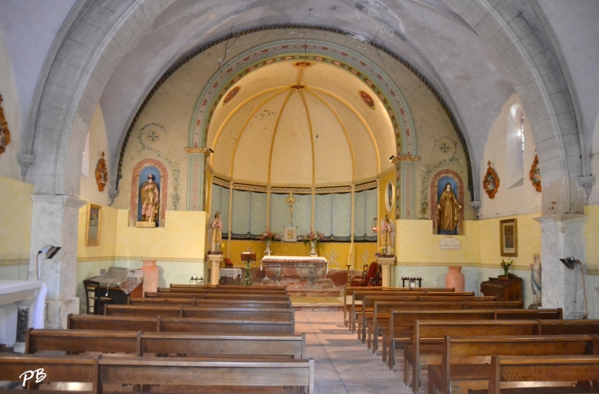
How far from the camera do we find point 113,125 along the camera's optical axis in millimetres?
13328

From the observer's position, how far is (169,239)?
1403cm

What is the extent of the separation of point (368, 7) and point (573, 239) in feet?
24.0

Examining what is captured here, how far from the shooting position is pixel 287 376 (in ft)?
10.9

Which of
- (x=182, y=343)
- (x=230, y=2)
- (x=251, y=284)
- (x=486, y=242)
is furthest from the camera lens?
(x=251, y=284)

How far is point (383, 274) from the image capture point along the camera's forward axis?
49.6 feet

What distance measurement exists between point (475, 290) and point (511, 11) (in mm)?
8238

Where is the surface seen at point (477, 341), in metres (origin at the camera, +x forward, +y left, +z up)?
(4.58, -1.54, -1.25)

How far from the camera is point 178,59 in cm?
1379

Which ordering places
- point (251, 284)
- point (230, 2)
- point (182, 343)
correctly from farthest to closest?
point (251, 284), point (230, 2), point (182, 343)

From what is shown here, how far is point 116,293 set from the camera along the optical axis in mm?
11086

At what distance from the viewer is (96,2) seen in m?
7.96

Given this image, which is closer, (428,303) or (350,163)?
(428,303)

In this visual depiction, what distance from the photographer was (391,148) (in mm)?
16188

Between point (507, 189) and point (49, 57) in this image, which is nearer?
point (49, 57)

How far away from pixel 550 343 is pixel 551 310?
8.69ft

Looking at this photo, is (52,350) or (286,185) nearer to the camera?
(52,350)

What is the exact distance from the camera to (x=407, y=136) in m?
15.1

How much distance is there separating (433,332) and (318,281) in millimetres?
11394

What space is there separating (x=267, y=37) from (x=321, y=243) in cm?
798

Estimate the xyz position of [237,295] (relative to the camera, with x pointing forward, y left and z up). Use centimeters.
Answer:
(870, 102, -163)

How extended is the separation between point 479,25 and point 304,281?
9.68 meters

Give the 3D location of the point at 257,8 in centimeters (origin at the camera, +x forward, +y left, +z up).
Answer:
(1291, 104, 462)
